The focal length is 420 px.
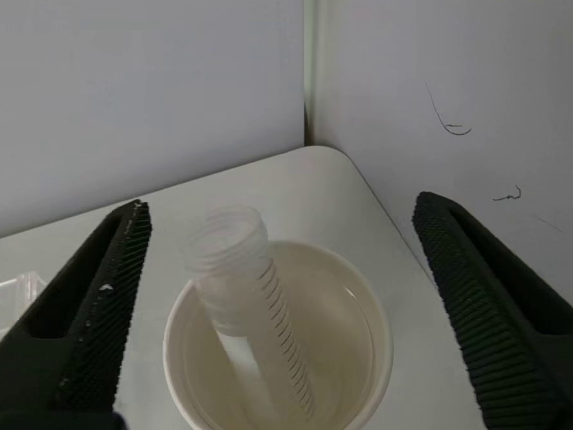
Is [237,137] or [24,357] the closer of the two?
[24,357]

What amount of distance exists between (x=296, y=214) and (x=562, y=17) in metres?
0.187

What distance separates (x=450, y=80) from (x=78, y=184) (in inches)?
9.82

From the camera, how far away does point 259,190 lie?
1.008 feet

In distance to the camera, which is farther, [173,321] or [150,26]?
[150,26]

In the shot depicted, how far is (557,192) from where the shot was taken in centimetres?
14.9

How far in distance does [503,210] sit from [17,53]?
251mm

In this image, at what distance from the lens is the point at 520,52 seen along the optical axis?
14.6 cm

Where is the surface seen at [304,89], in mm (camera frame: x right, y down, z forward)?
(12, -92, 315)

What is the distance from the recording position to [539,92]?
0.143 meters

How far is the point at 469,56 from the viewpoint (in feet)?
0.550

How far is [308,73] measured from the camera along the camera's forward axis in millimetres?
307

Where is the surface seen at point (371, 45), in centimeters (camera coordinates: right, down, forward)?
(4.5, -9.1, 23.2)

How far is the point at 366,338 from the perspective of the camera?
14.4 cm

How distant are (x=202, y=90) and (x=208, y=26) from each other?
4.3 cm

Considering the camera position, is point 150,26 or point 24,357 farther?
point 150,26

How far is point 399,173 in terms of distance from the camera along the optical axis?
0.815 feet

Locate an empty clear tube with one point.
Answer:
(247,280)
